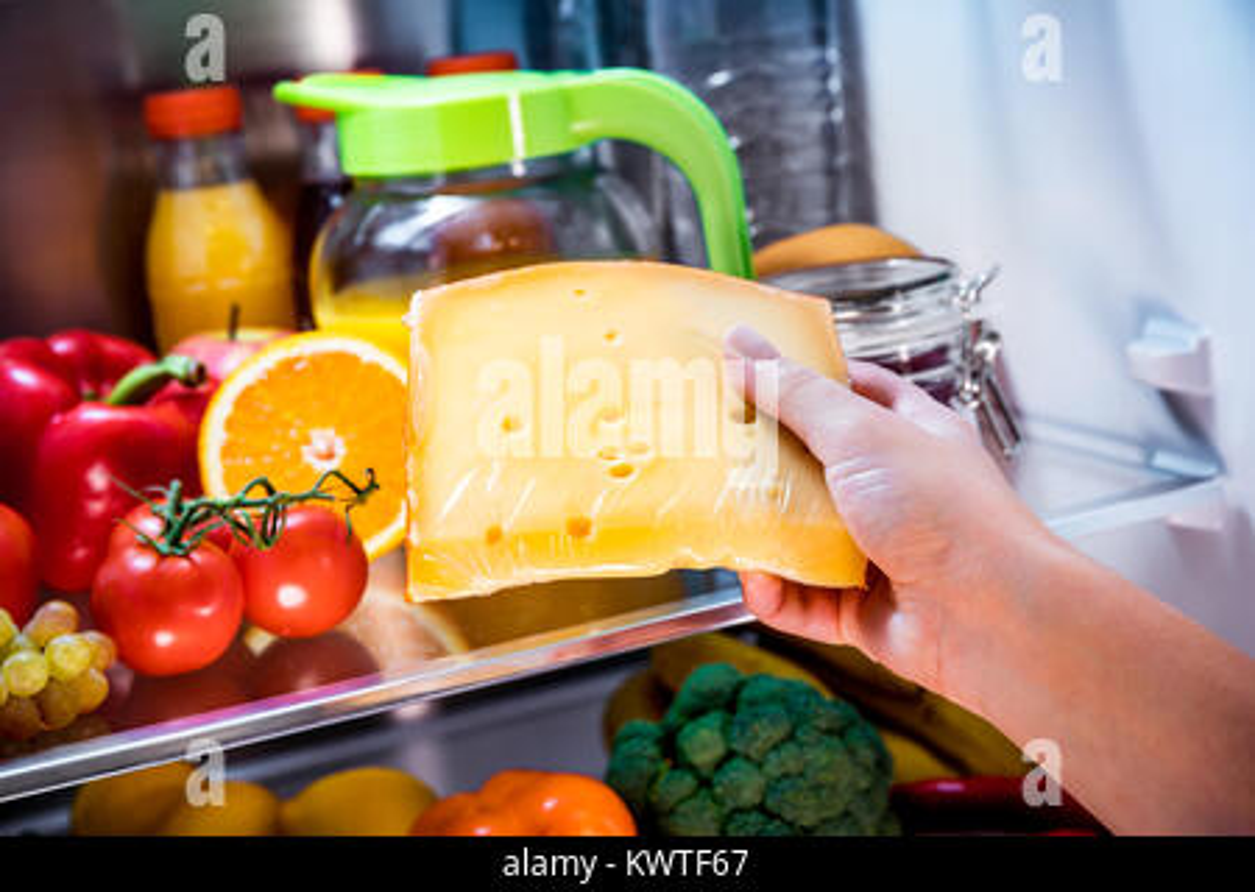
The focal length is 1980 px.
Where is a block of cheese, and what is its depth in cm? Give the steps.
Position in the image: (609, 430)
Edge pixels: (414, 419), (799, 441)
Apparent size = sqrt((799 - 414)^2 + (441 - 419)^2) = 386 px
Actual size ≈ 14.0 cm
Distance from the camera = focal length * actual size / apparent size = 1980 * 14.0 / 386 = 71.8 cm
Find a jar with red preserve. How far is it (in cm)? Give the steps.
Position in the image: (918, 330)
Edge pixels: (824, 266), (1019, 433)
Apparent size = sqrt((1019 - 824)^2 + (433 - 266)^2) = 257 px
Actual size ≈ 11.2 cm
Distance from the camera = focal length * actual size / apparent size = 1980 * 11.2 / 257 = 86.3 cm
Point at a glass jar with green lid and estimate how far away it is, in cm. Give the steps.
Position in the image: (500, 182)
Edge pixels: (327, 221), (729, 149)
Apparent size = sqrt((729 - 327)^2 + (221 - 149)^2) = 408 px
Actual size ≈ 17.9 cm
Distance from the camera = focal length * actual size / apparent size = 1980 * 17.9 / 408 = 86.9 cm
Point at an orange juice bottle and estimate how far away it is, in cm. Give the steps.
Position in the image: (210, 224)
Edge pixels: (191, 90), (227, 324)
Apparent size = sqrt((227 - 191)^2 + (324 - 90)^2) = 237 px
Actual size ≈ 11.9 cm
Distance from the camera = focal length * actual size / apparent size = 1980 * 11.9 / 237 = 99.4 cm
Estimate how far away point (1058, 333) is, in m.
0.921
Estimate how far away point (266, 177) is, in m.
1.057
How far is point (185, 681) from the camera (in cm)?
77.3
